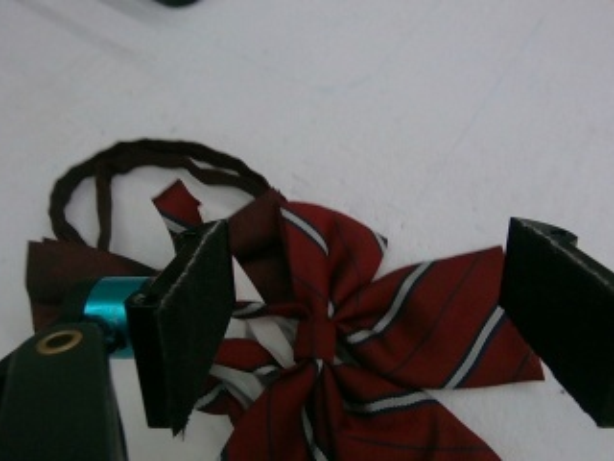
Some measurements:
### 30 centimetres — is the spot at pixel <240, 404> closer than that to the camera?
Yes.

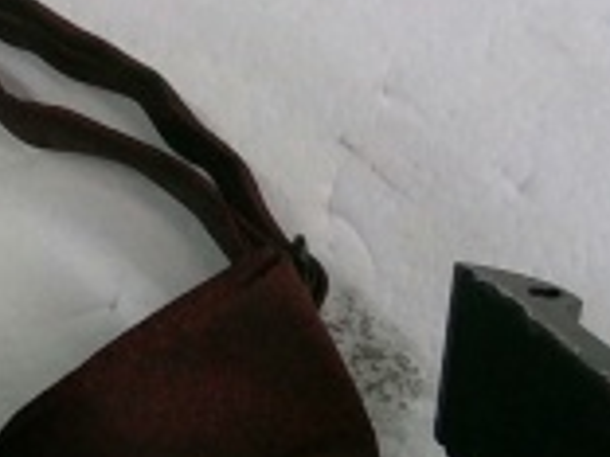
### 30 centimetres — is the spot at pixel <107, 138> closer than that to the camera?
Yes.

